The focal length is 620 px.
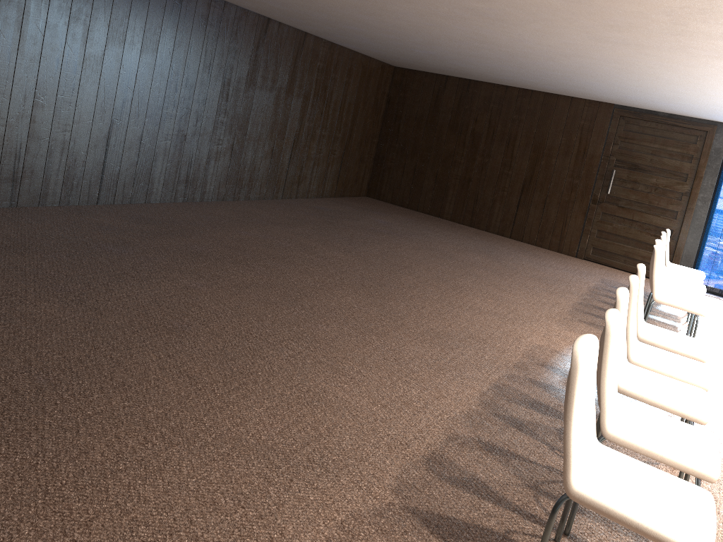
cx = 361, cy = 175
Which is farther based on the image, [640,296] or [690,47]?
[690,47]

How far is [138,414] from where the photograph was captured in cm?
276

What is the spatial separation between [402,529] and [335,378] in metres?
1.24

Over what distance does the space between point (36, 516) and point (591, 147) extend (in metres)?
9.04

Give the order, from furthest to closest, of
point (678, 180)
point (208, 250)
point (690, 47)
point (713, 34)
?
1. point (678, 180)
2. point (208, 250)
3. point (690, 47)
4. point (713, 34)

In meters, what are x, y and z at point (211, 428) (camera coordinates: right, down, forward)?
(-0.67, 1.13, 2.78)

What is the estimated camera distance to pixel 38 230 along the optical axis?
16.8 feet

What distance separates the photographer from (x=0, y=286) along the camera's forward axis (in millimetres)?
3823

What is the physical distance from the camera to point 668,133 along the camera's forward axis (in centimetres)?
917

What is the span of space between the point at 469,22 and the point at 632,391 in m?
3.28

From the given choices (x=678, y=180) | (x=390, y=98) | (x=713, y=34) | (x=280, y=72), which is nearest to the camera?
(x=713, y=34)

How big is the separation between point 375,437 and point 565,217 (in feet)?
24.7

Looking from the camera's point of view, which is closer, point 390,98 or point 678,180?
point 678,180

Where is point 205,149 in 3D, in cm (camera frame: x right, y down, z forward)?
(-193, -32, 762)

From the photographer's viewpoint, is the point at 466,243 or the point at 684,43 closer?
the point at 684,43

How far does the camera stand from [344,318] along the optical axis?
4600 millimetres

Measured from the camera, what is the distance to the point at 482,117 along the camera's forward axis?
413 inches

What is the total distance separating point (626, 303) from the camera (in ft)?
11.2

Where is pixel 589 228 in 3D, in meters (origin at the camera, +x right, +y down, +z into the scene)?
(3.54, 0.82, 9.63)

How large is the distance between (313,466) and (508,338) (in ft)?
8.85

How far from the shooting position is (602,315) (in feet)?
20.9

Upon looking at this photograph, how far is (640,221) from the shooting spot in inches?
367

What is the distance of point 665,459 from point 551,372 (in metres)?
2.01
